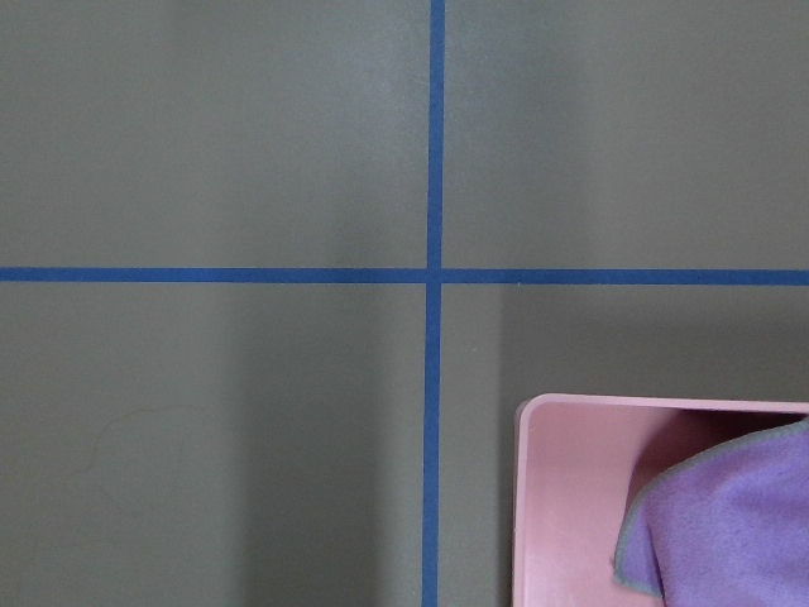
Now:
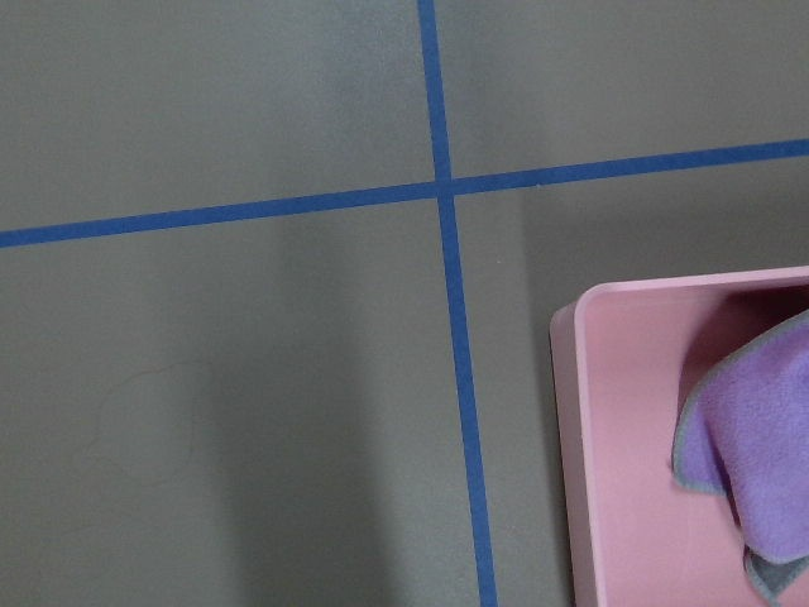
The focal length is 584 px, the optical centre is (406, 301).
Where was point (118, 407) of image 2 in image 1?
[113, 438]
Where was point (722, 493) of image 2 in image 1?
[658, 596]
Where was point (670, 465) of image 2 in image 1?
[612, 562]
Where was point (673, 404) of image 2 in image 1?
[621, 503]
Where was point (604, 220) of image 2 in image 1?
[576, 323]
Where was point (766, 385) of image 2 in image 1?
[700, 501]
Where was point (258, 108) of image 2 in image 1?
[276, 184]
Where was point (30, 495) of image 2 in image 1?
[22, 509]
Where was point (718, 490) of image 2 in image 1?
[655, 592]
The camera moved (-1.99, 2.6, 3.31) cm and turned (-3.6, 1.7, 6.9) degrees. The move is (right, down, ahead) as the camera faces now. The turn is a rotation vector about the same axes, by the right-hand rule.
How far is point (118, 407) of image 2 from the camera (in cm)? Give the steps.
In image 1: (113, 438)
Lens distortion: small
With the camera's turn undone = (113, 438) rotated by (3.6, -1.7, -6.9) degrees = (112, 437)
Disparity in y = 437 − 407 = 30 px
Pixels from centre = 437 − 301 = 136 px
Depth = (focal length × move down − pixels from centre × move ahead) ÷ disparity = (584 × 2.6 − 136 × 3.31) ÷ 30 = (1518.4 − 450.16) ÷ 30 = 1068.24 ÷ 30 = 35.6 cm
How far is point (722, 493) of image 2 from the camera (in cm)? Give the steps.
In image 1: (658, 596)
Lens distortion: small
With the camera's turn undone = (658, 596) rotated by (3.6, -1.7, -6.9) degrees = (661, 518)
Disparity in x = 661 − 722 = -61 px
Pixels from centre = 661 − 406 = 255 px
Depth = (focal length × move right − pixels from centre × move ahead) ÷ disparity = (584 × (-1.99) − 255 × 3.31) ÷ (-61) = (-1162.16 − 844.05) ÷ (-61) = -2006.21 ÷ (-61) = 32.9 cm
